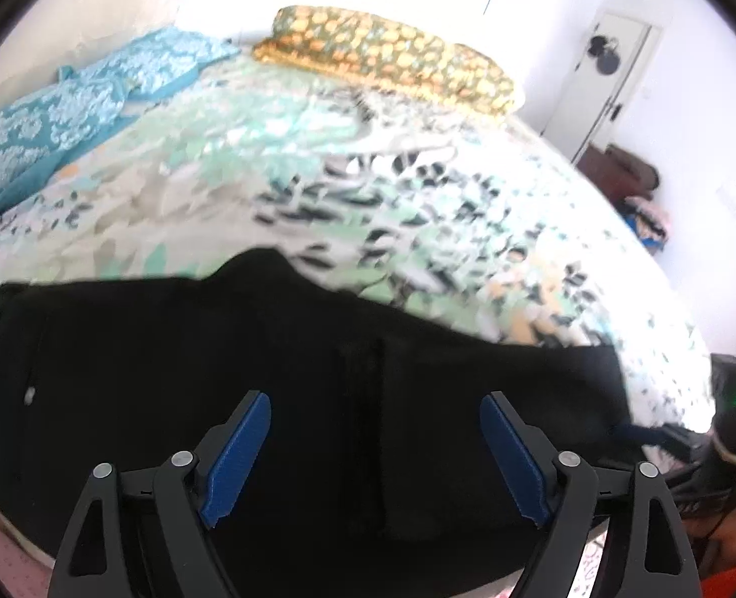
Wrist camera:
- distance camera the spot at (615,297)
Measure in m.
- Looking through the camera, the spot at (615,297) is about 0.409 metres away.
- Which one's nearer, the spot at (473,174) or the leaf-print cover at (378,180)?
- Looking at the spot at (473,174) and the leaf-print cover at (378,180), what sits nearer the lens is the leaf-print cover at (378,180).
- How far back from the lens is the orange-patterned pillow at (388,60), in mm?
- Relative to the camera, the orange-patterned pillow at (388,60) sits at a depth of 790 millimetres.
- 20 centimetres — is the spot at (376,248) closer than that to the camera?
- No
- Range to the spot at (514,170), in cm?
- In camera coordinates, the spot at (514,170) has a depth of 63.3 centimetres.
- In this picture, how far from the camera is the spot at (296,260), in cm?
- In this image, the depth of the spot at (296,260) is roughly 27.8 centimetres.
